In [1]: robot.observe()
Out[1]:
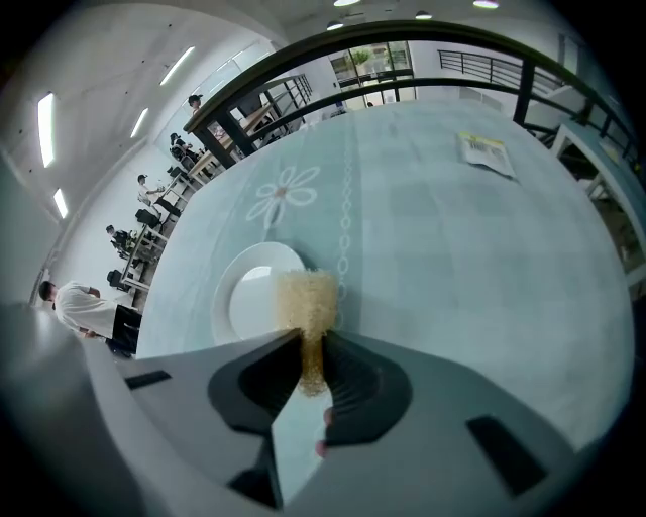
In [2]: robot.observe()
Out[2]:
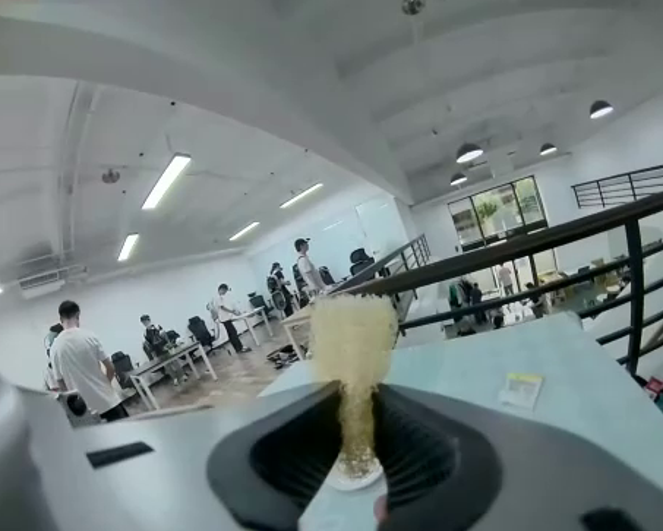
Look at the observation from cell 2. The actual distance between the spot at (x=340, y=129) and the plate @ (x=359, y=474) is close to 2444 mm.
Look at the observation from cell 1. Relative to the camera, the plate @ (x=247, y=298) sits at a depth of 186 mm.
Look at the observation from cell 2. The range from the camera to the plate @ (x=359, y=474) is 90 mm.
